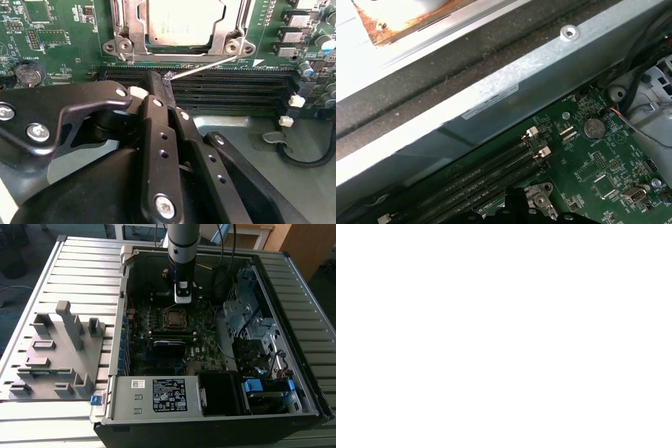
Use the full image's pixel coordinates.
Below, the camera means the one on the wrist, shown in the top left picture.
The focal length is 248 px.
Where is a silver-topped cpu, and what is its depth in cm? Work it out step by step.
Location: (186, 7)
Edge pixels: (148, 10), (223, 10)
Size in the image = 223 - 148 = 75 px
True size ≈ 4.3 cm
Depth = focal length * true size / size in the image = 248 * 4.3 / 75 = 14.2 cm
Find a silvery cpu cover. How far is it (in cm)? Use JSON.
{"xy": [134, 11], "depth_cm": 14.8}
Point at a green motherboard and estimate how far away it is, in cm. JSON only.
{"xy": [48, 28], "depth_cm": 16.9}
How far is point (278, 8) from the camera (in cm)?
14.5
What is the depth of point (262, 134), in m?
0.20
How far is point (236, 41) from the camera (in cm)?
15.5
